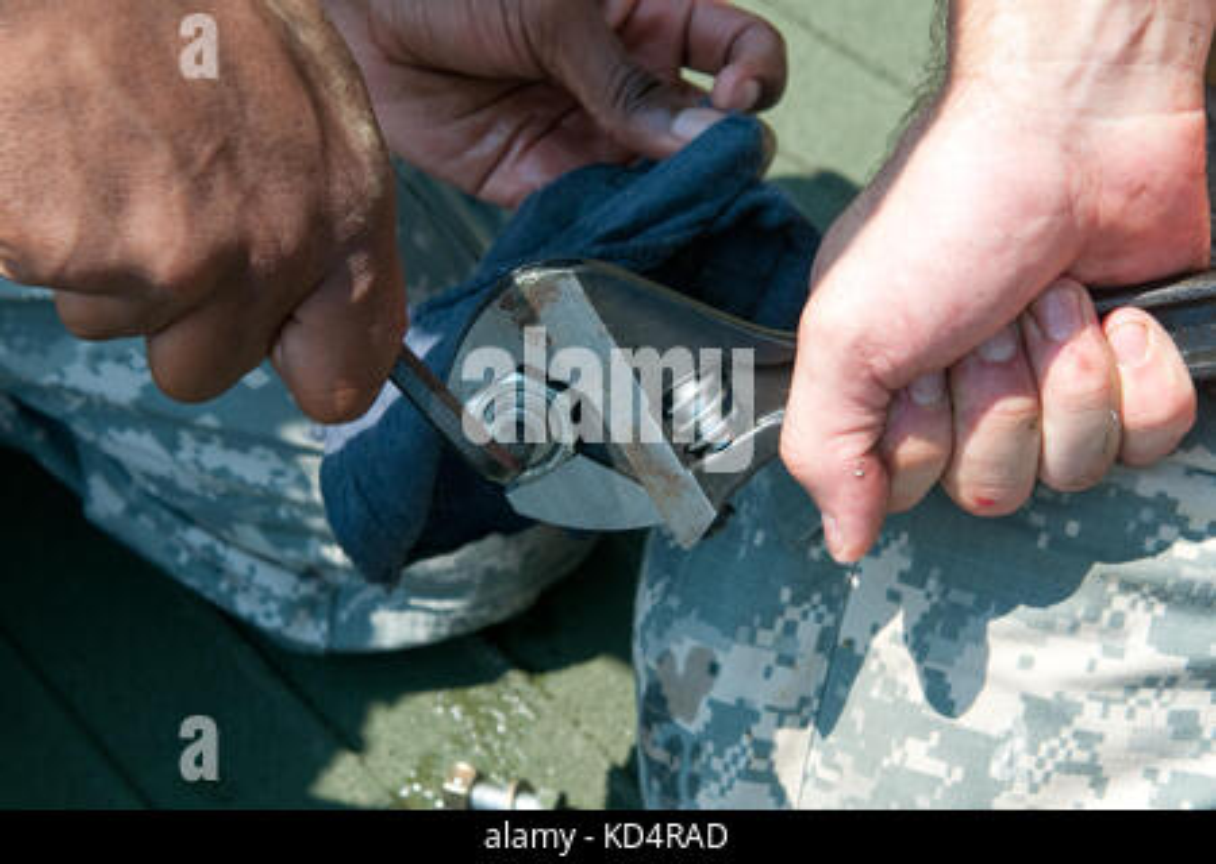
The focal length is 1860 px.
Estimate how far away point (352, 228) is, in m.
0.450
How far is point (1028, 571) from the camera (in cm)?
54.8
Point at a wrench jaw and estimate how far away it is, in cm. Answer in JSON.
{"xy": [633, 422], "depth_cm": 51.7}
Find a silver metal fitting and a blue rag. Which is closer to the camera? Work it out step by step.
Silver metal fitting: at (490, 792), depth ≈ 67.5 cm
Blue rag: at (566, 220), depth ≈ 59.5 cm
Comparison: 59.5 < 67.5
Answer: blue rag
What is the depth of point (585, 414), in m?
0.526
